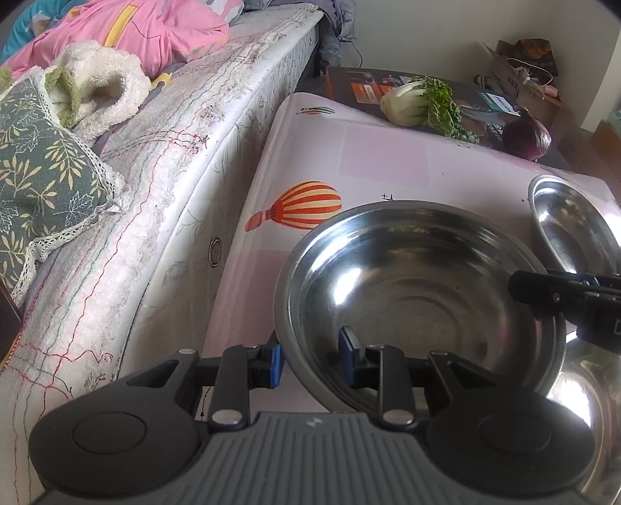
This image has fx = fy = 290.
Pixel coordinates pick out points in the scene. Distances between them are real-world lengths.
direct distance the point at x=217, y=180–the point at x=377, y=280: 27.6 cm
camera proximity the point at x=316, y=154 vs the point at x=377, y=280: the point at x=377, y=280
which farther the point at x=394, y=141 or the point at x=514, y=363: the point at x=394, y=141
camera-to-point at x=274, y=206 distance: 26.8 cm
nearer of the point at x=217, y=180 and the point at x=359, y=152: the point at x=359, y=152
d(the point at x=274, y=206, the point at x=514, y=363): 23.4 cm
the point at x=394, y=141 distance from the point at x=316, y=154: 9.8 cm
